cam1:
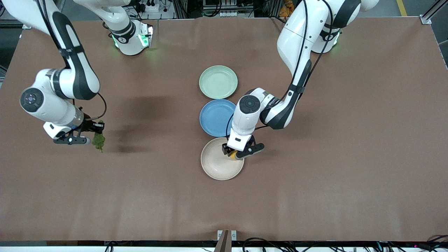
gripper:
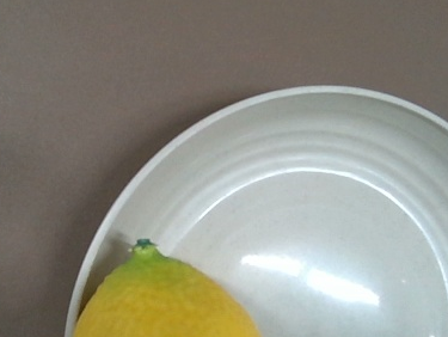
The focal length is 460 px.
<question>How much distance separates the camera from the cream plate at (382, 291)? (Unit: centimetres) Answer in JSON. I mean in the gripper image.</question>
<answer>{"answer_cm": 19.3}</answer>
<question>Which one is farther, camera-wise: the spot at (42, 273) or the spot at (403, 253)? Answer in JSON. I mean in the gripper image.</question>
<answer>{"answer": "spot at (403, 253)"}</answer>
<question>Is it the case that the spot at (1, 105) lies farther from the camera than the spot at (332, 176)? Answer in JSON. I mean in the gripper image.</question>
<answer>{"answer": false}</answer>
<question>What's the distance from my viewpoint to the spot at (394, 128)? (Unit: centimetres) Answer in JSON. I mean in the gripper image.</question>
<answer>{"answer_cm": 18.6}</answer>
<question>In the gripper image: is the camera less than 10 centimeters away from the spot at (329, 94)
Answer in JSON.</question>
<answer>{"answer": false}</answer>
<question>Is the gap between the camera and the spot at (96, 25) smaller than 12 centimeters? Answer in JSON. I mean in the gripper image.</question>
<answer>{"answer": false}</answer>
